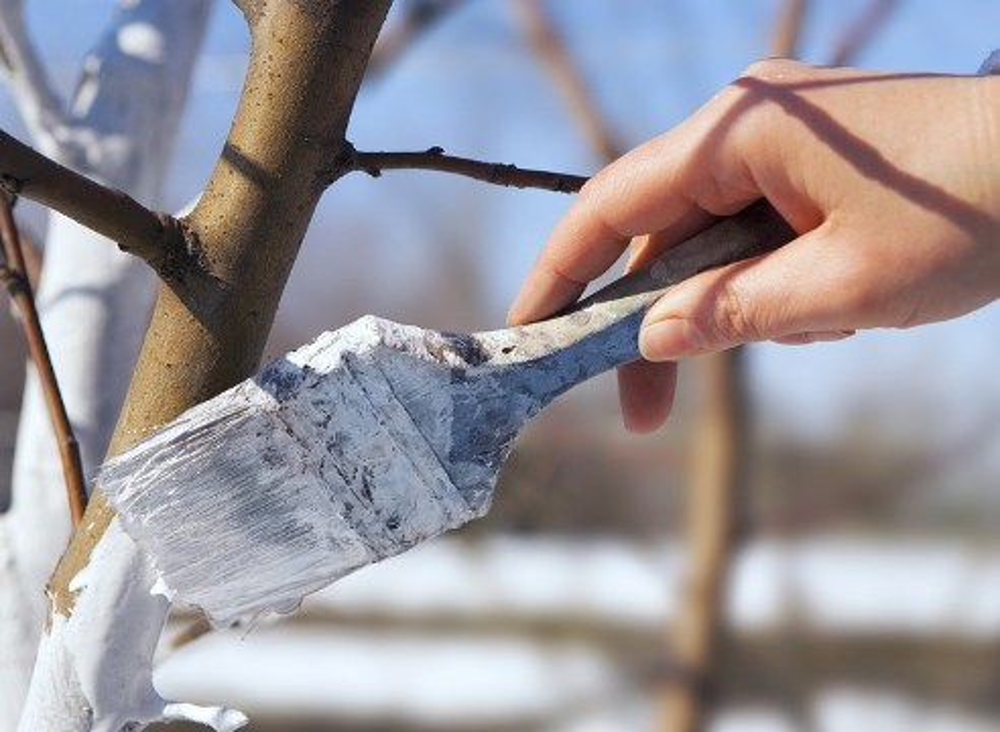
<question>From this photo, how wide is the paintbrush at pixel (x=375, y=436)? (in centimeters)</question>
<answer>6.3</answer>
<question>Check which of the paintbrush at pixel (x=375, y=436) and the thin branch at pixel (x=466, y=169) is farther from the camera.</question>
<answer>thin branch</answer>
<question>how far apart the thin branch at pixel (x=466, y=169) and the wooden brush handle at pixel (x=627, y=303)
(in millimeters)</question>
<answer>79</answer>
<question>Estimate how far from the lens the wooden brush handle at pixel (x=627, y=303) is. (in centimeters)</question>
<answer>42.5</answer>
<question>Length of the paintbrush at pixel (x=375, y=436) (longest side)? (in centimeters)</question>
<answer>19.9</answer>
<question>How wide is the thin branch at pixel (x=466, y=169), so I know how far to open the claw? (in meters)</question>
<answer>0.005</answer>
